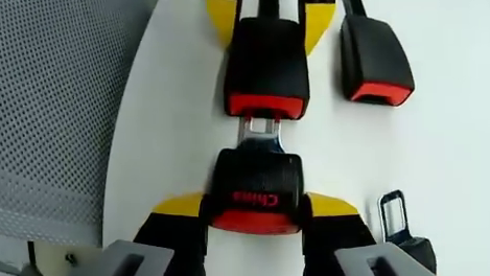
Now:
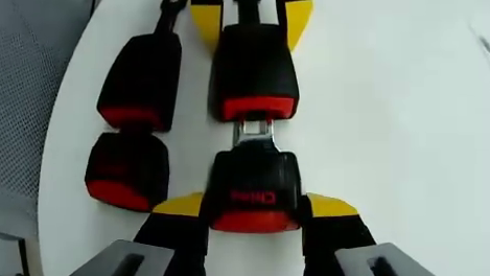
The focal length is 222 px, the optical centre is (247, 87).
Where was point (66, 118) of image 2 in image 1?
[149, 98]
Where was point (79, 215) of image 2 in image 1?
hidden
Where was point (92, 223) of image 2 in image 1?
hidden
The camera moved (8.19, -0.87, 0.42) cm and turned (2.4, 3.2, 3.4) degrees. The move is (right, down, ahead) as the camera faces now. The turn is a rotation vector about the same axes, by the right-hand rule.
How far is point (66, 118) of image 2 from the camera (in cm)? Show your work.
Match in image 1: (149, 98)
Lens distortion: too large to triangulate
Depth by eye ≈ 15.2 cm
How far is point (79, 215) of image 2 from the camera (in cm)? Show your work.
Match in image 1: hidden, so can't triangulate
Depth by eye ≈ 11.2 cm
